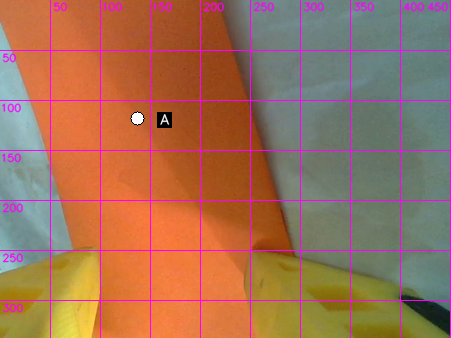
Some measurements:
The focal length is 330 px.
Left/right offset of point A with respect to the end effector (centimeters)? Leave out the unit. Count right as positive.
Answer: -1.3
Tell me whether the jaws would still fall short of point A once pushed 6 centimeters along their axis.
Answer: no
